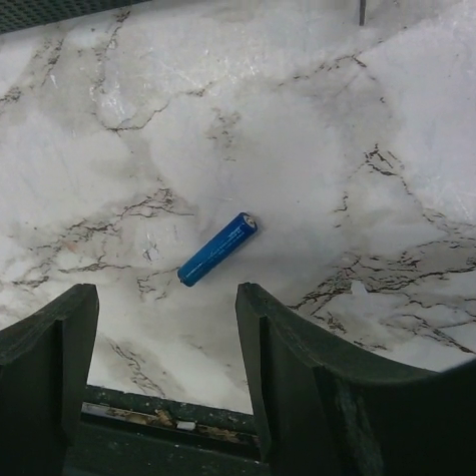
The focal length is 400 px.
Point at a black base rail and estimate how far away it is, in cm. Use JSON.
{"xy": [161, 415], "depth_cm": 23.6}
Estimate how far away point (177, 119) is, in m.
0.168
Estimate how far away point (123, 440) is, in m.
0.249
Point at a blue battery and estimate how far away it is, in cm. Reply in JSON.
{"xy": [217, 250], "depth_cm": 16.9}
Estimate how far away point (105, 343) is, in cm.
22.6
